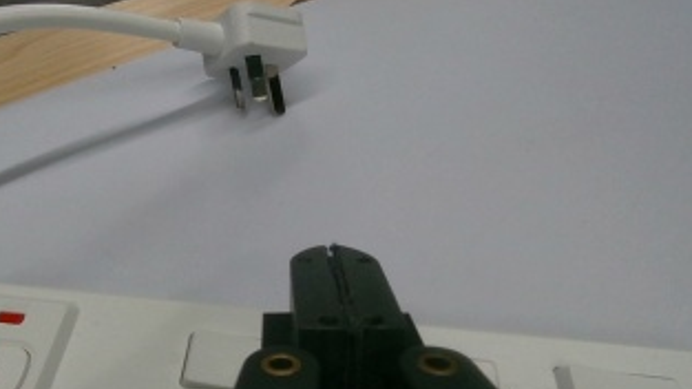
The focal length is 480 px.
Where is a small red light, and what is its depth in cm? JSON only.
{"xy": [9, 317], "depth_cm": 11.5}
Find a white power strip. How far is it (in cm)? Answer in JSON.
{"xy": [51, 368], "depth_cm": 10.9}
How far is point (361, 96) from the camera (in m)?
0.22
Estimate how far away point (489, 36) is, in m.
0.25
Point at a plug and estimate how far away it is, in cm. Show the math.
Position in the image: (261, 43)
Edge pixels: (182, 41), (293, 63)
Size in pixels = √((293 - 182)² + (63 - 41)²) = 113 px
Physical size ≈ 4.6 cm
Distance from the camera = focal length · physical size / size in pixels = 480 · 4.6 / 113 = 19.5 cm
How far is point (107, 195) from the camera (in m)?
0.17
